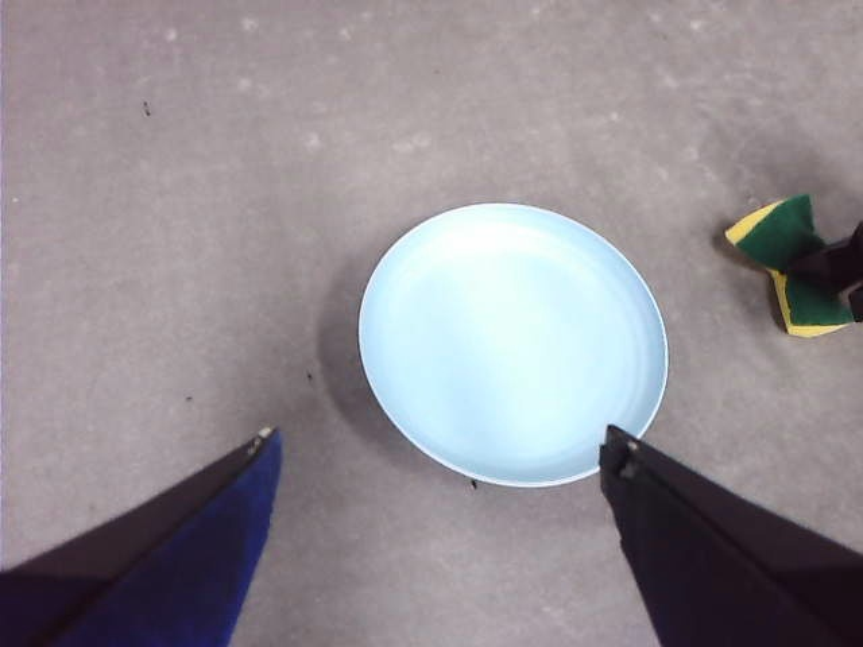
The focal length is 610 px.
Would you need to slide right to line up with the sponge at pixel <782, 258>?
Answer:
Yes.
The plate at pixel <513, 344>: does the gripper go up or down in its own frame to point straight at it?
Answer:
Down.
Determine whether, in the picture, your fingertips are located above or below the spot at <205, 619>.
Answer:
Above.
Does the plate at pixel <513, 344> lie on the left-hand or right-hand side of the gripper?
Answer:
Right.
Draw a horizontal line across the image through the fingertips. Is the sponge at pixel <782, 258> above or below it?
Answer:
Above.
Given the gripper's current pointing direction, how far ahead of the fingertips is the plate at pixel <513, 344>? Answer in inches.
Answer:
Roughly 11 inches.
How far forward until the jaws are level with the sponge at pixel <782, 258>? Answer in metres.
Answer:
Roughly 0.32 metres.
